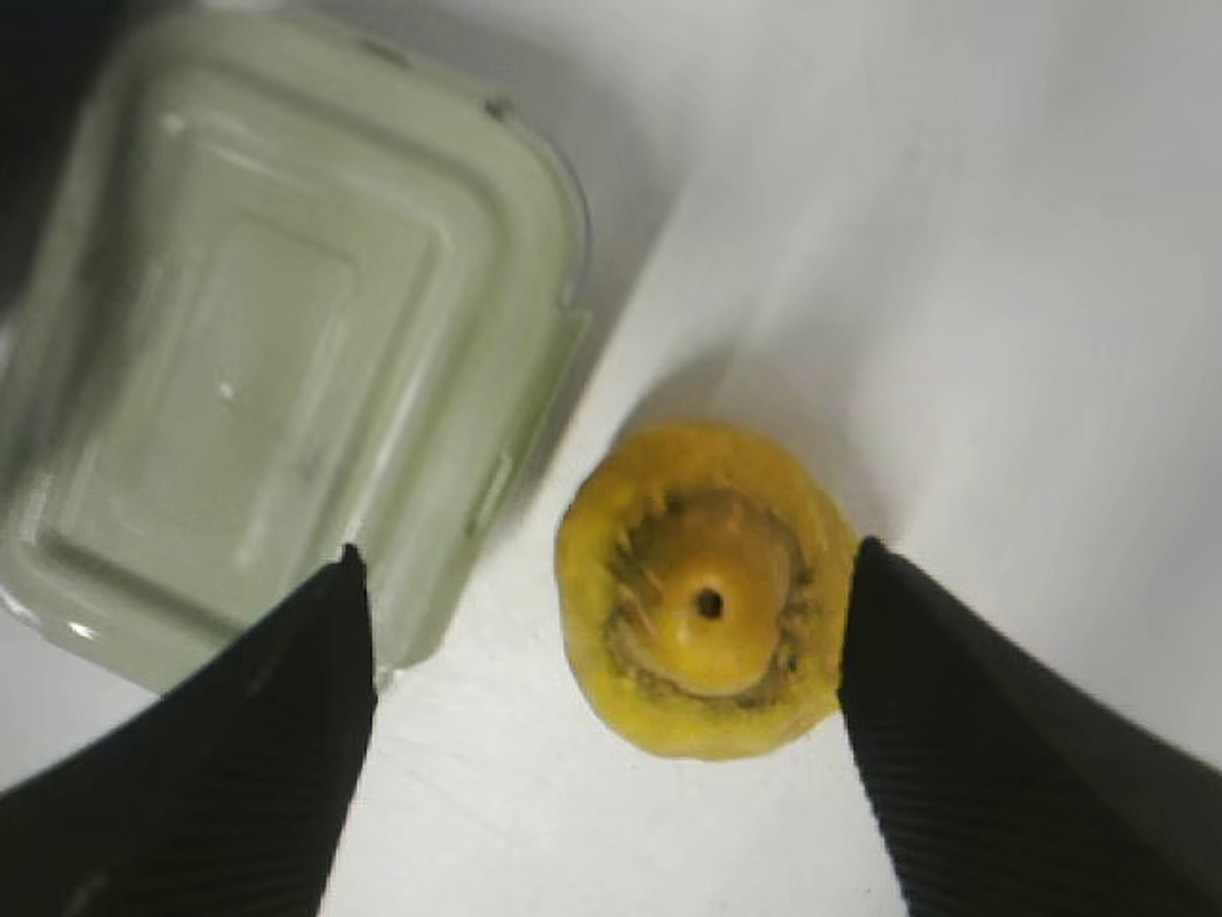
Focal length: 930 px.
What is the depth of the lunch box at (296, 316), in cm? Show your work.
True span ≈ 13.7 cm
Edge pixels: (142, 684), (405, 57)
Apparent span = √((405 − 142)² + (684 − 57)²) = 680 px
Distance from the camera = focal length × true span / apparent span = 930 × 13.7 / 680 = 18.7 cm
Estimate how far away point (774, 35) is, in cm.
21.2
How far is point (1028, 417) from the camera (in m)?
0.21
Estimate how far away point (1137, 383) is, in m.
0.21
